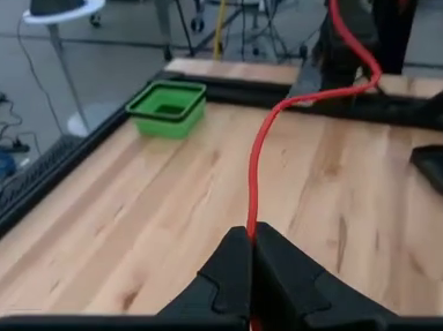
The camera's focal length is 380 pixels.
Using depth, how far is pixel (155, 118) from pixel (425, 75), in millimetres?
About 2169 mm
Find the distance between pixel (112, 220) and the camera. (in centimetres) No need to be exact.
About 51 cm
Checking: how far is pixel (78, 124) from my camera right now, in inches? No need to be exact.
About 85 in
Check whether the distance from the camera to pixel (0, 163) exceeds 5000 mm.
No
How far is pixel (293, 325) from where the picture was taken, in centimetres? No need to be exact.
About 6 cm
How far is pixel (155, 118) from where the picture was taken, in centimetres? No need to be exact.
About 64 cm
